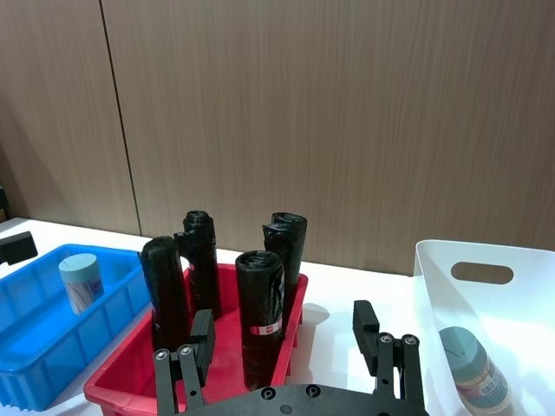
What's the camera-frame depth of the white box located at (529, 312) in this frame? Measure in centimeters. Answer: 45.8 cm.
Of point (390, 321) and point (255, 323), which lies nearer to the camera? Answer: Pretty sure it's point (255, 323).
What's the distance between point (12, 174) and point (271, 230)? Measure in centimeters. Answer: About 74.1 cm, straight-line.
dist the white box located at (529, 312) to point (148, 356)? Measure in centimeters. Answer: ~49.5 cm
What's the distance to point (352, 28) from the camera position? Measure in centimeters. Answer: Somewhere near 48.9 cm.
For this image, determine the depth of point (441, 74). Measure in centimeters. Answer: Around 47.2 cm.
